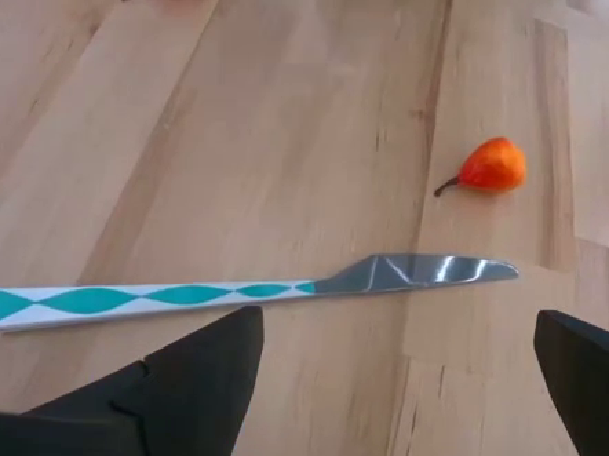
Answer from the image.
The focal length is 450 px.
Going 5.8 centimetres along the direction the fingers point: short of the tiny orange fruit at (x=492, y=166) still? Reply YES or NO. YES
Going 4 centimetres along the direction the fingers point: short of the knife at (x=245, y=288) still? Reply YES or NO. YES
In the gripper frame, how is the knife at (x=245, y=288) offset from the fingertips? left by 6.1 centimetres, then down by 2.6 centimetres, then forward by 7.4 centimetres
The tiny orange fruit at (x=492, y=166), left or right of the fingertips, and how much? right by 5.5 centimetres
